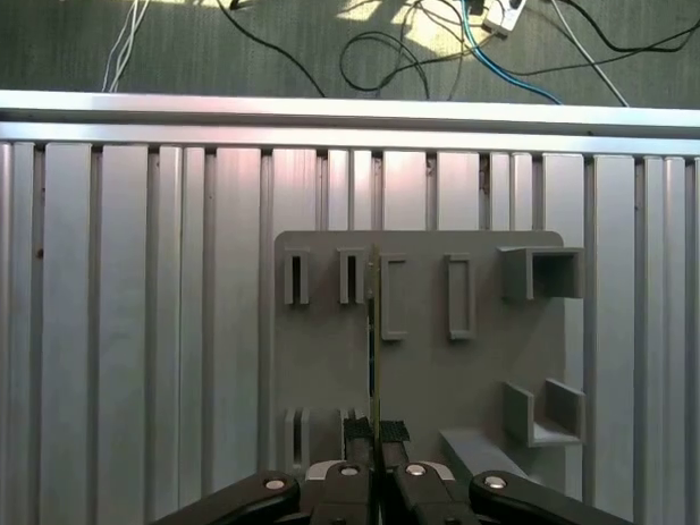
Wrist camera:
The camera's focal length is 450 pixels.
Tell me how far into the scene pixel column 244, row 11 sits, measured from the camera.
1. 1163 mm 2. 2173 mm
1. 1163 mm
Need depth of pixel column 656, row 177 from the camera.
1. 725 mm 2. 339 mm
2. 339 mm
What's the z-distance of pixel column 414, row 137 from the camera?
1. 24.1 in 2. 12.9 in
2. 12.9 in
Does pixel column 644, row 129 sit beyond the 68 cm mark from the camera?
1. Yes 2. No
2. No
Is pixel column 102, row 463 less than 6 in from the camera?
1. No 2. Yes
1. No
